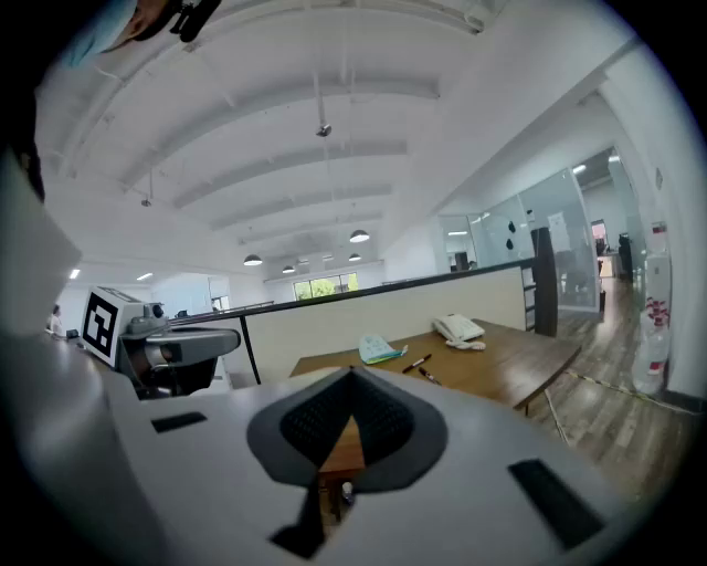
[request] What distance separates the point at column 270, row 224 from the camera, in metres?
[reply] 4.387 m.
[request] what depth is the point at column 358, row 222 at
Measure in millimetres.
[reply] 5300 mm.
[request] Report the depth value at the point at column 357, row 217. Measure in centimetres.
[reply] 522.5 cm.
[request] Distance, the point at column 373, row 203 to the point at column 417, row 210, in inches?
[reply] 65.2 in.
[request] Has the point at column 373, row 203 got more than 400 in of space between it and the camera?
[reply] No.
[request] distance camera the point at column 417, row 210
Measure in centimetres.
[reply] 349.4 cm.
